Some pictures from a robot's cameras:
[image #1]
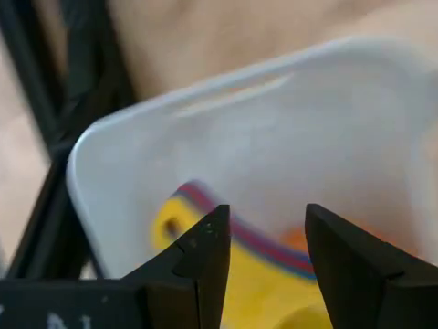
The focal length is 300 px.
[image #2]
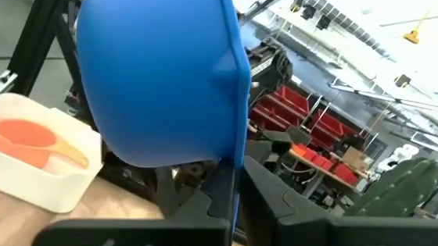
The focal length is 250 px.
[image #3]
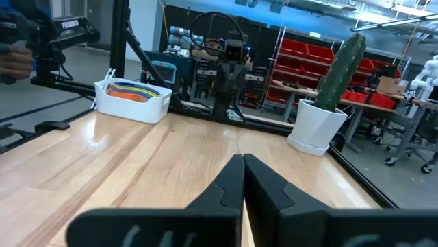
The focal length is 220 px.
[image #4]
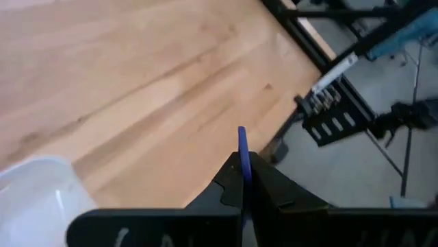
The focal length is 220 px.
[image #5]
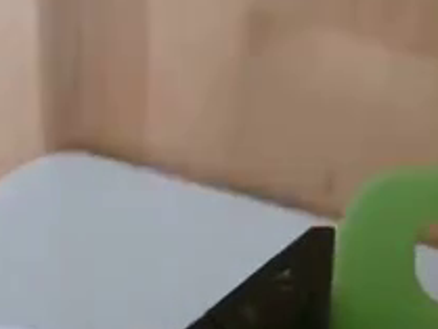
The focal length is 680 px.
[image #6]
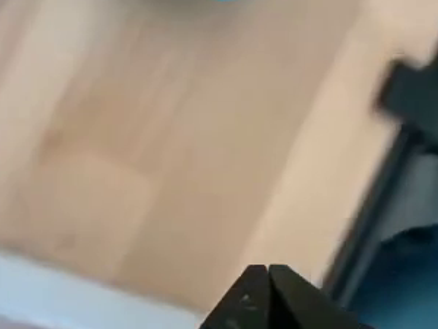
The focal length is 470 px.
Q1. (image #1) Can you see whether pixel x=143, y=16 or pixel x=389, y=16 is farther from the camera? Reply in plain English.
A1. Pixel x=143, y=16 is farther.

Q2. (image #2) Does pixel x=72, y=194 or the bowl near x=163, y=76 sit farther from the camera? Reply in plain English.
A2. Pixel x=72, y=194.

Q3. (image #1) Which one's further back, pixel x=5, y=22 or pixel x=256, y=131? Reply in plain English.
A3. Pixel x=5, y=22.

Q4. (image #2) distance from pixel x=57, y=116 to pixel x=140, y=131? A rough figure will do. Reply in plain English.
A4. Around 0.41 m, point to point.

